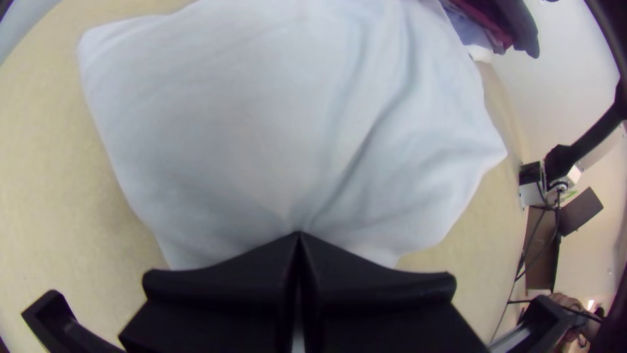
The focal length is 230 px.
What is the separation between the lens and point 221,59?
106 millimetres

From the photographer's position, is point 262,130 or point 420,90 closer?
point 262,130

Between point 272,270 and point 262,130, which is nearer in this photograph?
point 272,270

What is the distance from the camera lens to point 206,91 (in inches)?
4.04

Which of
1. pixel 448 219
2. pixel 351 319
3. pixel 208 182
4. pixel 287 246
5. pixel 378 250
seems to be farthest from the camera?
pixel 448 219

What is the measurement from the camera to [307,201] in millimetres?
119

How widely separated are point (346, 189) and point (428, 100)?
109 millimetres

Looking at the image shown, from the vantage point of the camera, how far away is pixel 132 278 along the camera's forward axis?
0.079m

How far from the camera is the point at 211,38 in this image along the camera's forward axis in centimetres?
10.3

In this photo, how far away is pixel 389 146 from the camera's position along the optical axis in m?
0.134

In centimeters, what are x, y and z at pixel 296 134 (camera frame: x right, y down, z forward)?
(0.0, -2.4, 11.8)

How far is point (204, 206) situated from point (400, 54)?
0.180m

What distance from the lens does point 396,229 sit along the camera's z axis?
5.11 inches

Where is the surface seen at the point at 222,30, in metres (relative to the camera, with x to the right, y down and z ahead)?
(-0.044, -0.087, 0.104)

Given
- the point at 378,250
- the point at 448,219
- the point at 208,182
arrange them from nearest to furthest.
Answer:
the point at 208,182, the point at 378,250, the point at 448,219

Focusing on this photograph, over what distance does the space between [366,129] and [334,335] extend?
120 mm

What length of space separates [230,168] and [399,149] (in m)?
0.104

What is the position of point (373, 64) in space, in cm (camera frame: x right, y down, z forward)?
(5.4, -8.3, 14.0)

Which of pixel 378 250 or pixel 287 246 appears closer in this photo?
pixel 287 246

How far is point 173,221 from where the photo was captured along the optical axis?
0.094m

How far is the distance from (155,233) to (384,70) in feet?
0.582

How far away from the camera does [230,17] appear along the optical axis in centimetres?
10.5

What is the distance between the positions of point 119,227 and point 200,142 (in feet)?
0.192
